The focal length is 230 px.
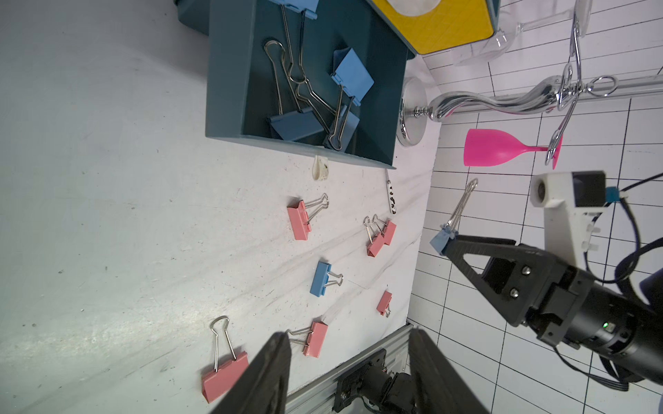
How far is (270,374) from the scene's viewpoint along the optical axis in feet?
0.242

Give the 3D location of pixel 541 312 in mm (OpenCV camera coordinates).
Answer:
(158, 78, 185)

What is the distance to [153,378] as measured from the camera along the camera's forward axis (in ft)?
0.763

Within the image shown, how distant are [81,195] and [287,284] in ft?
0.791

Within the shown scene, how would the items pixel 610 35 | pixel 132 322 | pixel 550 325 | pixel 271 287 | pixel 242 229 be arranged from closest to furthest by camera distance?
pixel 550 325 < pixel 132 322 < pixel 242 229 < pixel 271 287 < pixel 610 35

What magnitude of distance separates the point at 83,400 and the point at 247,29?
0.991 ft

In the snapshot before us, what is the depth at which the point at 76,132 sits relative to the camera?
0.569 feet

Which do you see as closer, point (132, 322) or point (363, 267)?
point (132, 322)

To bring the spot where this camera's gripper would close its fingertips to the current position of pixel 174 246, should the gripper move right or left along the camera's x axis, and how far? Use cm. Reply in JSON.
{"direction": "left", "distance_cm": 16.8}

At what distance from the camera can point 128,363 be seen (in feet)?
0.708

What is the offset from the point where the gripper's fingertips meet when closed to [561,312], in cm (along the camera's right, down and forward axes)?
(16.9, 2.5, 8.5)

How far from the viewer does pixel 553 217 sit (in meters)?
0.195

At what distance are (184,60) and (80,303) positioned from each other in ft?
0.698

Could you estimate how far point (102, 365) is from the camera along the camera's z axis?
0.661 ft

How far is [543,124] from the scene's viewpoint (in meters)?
0.662

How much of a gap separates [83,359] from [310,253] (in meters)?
0.256

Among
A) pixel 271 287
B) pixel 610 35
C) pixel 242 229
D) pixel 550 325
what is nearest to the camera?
pixel 550 325

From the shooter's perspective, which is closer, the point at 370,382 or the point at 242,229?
the point at 242,229

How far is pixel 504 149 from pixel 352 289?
432mm

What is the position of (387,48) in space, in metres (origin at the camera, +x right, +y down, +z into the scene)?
(0.053, -0.177, 0.275)

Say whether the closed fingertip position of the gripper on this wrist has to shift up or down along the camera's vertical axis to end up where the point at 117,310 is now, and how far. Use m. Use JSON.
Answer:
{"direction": "down", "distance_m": 0.034}

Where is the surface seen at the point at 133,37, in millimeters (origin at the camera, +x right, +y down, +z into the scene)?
(-171, -131, 190)

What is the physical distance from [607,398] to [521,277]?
66.2 centimetres

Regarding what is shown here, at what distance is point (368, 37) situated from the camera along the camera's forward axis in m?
0.288

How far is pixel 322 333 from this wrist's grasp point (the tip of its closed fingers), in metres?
0.350

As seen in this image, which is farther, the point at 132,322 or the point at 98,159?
the point at 132,322

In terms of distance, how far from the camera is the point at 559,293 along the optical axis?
18.4 cm
